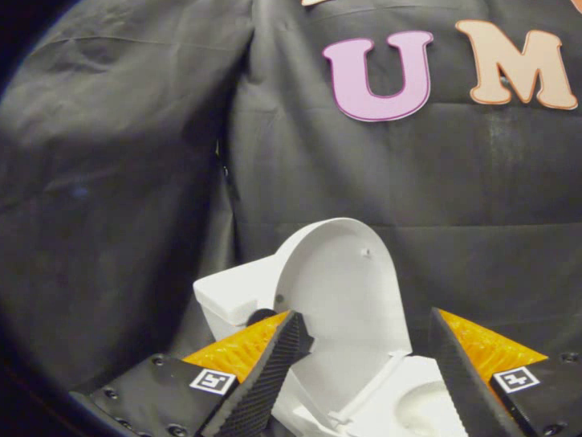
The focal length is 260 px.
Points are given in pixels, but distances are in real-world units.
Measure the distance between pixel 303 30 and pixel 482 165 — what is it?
0.755 metres

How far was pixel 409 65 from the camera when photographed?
1.736 ft

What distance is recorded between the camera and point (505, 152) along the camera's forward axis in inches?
18.64

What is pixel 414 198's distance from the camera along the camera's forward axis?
0.621 m

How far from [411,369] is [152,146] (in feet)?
2.711

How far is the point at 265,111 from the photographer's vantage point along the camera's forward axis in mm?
764

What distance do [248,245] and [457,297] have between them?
26.32 inches

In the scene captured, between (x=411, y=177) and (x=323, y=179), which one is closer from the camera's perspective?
(x=411, y=177)

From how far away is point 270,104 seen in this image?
0.758 meters

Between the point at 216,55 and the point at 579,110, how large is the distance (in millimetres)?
1076

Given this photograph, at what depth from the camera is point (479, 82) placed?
1.447ft

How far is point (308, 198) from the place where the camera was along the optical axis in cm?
75.6

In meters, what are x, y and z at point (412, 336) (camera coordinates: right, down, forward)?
(0.348, 0.432, 0.679)

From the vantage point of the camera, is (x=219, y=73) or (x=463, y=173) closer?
(x=463, y=173)

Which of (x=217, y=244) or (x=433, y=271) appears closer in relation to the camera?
(x=433, y=271)

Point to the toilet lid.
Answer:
(343, 276)

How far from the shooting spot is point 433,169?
22.93 inches

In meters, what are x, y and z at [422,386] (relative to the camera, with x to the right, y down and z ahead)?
(0.232, 0.404, 0.383)

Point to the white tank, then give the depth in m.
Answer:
[235,296], 0.322 m

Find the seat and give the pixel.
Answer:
(404,417)
